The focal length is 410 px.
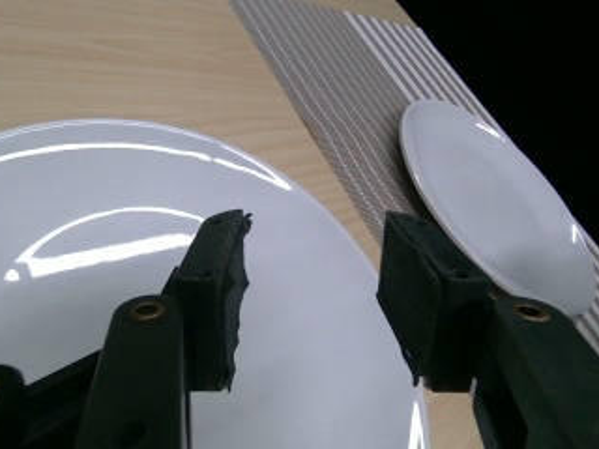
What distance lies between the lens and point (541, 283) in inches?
12.11

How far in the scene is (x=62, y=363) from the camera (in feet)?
0.408

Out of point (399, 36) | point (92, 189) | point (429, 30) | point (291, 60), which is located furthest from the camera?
point (429, 30)

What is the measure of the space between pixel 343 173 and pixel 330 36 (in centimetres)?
18.2

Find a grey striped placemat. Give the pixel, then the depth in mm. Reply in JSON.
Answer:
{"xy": [334, 85], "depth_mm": 332}

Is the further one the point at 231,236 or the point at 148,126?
the point at 148,126

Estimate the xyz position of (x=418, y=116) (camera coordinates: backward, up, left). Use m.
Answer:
(-0.343, 0.090, -0.099)

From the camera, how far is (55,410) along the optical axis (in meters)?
0.059

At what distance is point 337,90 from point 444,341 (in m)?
0.290

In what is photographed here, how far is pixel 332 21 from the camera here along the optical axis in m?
0.405

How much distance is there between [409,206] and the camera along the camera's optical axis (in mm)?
290

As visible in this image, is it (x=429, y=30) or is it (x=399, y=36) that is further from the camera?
(x=429, y=30)

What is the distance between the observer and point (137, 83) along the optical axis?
21.6 cm

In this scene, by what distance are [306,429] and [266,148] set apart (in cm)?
15.4

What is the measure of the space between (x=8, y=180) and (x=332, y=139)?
0.200m

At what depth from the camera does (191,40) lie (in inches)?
10.43

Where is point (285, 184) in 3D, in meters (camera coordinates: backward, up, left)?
(-0.199, 0.020, 0.007)

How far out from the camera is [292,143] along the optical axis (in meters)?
0.260
